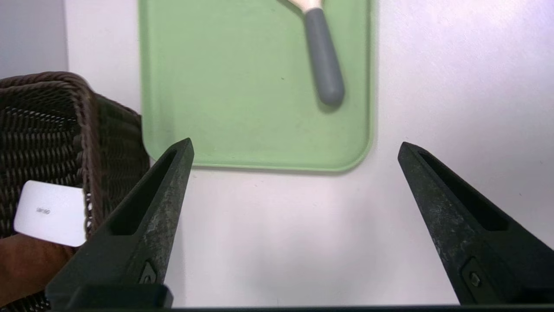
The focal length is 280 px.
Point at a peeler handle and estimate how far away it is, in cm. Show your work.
Location: (324, 65)
Endpoints: (310, 59), (336, 54)
Span in the image = √((336 − 310)² + (59 − 54)²) = 26 px
Real span ≈ 2.2 cm
Depth = focal length × real span / span in the image = 280 × 2.2 / 26 = 23.7 cm
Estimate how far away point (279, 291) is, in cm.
30.0
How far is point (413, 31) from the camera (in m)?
0.230
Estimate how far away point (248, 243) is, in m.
0.312
